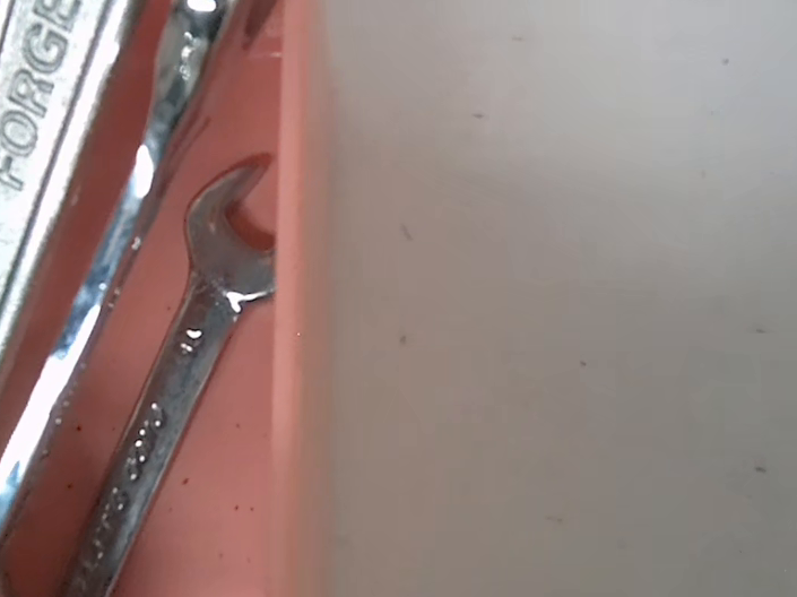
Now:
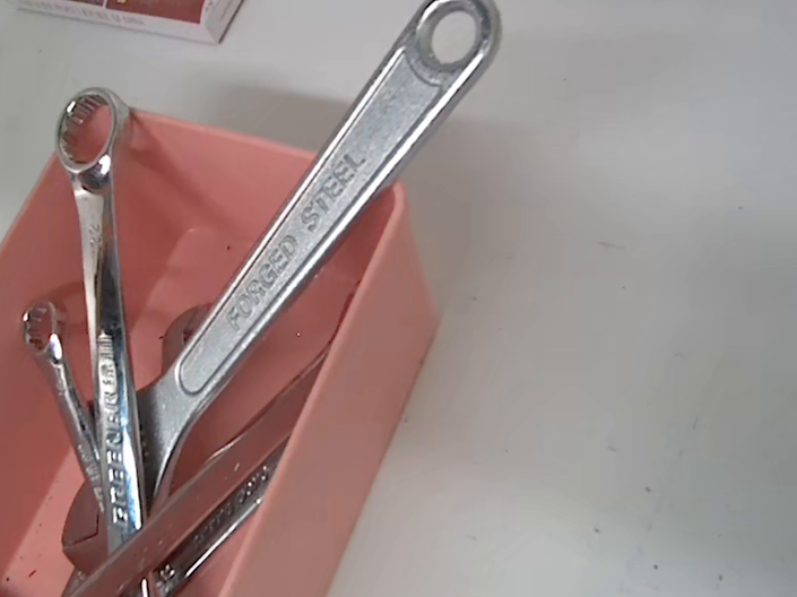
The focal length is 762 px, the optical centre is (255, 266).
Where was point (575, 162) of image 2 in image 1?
out of view
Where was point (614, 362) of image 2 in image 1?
[733, 185]
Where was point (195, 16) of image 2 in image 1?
out of view
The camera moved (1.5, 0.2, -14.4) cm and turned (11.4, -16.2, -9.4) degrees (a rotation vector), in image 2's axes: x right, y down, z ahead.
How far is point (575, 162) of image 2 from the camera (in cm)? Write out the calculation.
In image 1: out of view, so can't triangulate
Depth ≈ 30.7 cm
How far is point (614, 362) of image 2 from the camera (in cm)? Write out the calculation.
In image 1: (733, 185)
Lens distortion: small
With the camera's turn undone = (733, 185) rotated by (-11.4, 16.2, 9.4) degrees = (1113, 460)
Shift in x = 1113 − 614 = 499 px
Pixels from centre = 1113 − 255 = 858 px
Depth = (focal length × move right − pixels from centre × move ahead) ÷ shift = (762 × 1.5 − 858 × (-14.4)) ÷ 499 = (1143 − (-12355.2)) ÷ 499 = 13498.2 ÷ 499 = 27.1 cm
